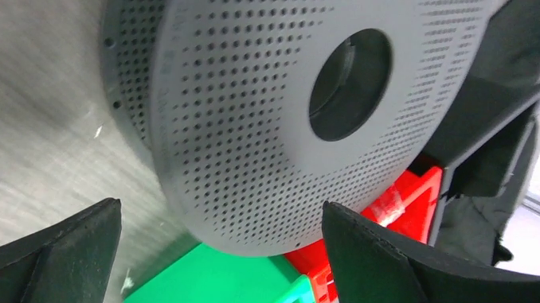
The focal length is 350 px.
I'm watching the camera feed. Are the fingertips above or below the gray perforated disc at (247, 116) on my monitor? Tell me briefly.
The fingertips appear below the gray perforated disc at (247, 116) in the image.
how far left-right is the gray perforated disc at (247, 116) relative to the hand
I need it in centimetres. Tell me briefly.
1.0cm right, approximately.
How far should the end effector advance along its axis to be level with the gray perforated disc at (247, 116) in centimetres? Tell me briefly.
About 1.6cm.
